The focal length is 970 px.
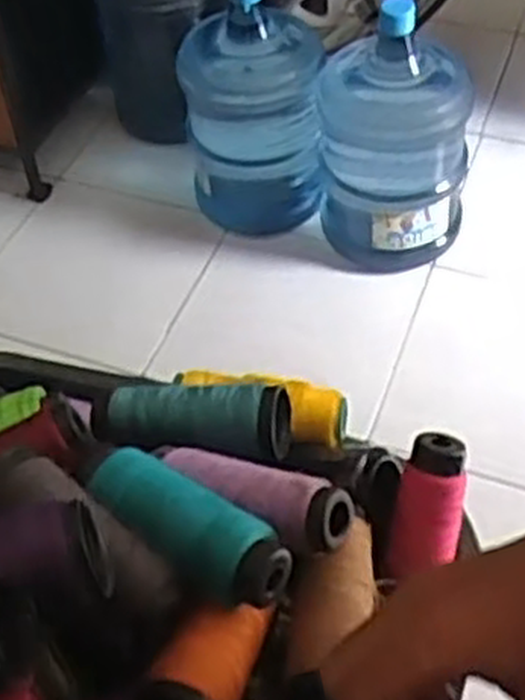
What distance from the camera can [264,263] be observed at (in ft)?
5.76

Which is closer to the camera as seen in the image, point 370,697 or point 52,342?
point 370,697

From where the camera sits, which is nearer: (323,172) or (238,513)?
(238,513)

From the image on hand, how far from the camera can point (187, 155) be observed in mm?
1927

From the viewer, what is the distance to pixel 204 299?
67.52 inches

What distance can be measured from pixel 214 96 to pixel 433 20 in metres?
0.73

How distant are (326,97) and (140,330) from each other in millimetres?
529

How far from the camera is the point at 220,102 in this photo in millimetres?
1592

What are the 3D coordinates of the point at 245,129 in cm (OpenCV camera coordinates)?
(-3.1, -37.9, 164.2)

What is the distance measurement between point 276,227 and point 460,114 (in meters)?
0.43

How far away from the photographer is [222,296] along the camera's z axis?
1725 mm

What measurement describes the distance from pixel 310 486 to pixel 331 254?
1310 millimetres

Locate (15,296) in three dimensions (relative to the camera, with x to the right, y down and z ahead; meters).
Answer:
(-0.442, -0.097, 1.755)

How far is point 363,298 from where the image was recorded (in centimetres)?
173.4

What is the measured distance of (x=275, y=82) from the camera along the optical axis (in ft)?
5.17

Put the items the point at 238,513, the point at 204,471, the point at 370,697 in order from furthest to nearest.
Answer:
the point at 204,471 → the point at 238,513 → the point at 370,697

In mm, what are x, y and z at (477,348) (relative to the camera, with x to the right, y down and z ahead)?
(375, -4, 1694)

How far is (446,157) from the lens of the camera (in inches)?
64.42

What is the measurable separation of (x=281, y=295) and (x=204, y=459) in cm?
120.2

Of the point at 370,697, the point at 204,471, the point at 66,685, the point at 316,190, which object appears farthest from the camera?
the point at 316,190

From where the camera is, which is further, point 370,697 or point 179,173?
point 179,173

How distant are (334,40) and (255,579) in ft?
5.54

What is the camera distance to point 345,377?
170.4cm
